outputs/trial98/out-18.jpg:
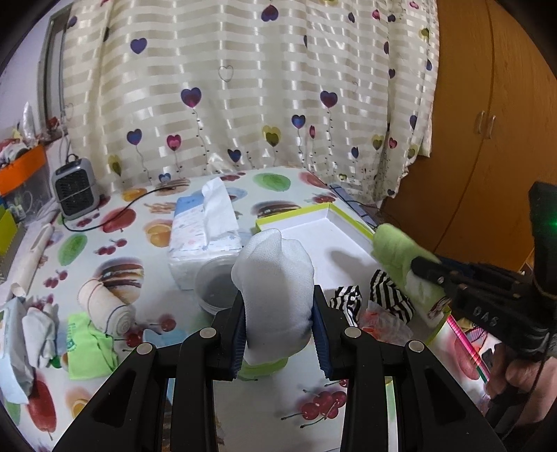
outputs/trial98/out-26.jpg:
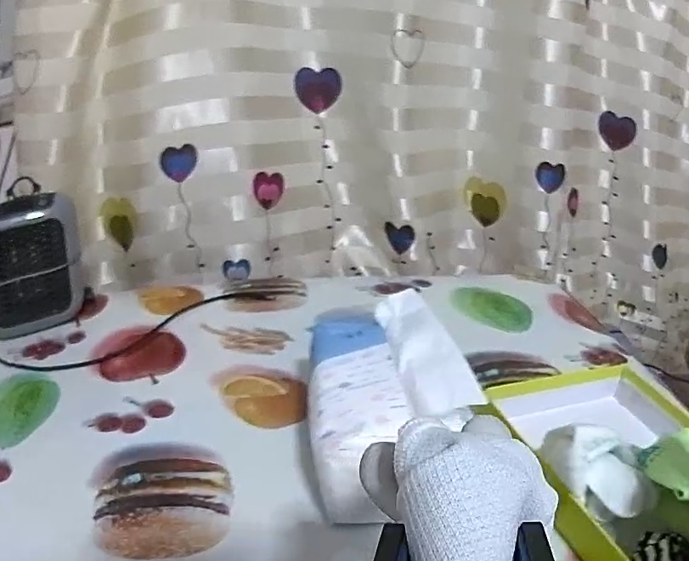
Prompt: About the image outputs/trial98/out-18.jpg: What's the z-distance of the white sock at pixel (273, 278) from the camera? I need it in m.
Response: 0.091 m

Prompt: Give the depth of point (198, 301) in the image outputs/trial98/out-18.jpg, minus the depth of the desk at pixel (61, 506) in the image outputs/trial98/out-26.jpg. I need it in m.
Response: -0.101 m

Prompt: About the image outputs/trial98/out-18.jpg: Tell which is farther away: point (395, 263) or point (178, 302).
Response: point (178, 302)

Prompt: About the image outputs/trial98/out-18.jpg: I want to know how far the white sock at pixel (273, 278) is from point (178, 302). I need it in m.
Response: 0.201 m

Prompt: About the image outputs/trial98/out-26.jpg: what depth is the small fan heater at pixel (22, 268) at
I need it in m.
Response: 0.452 m

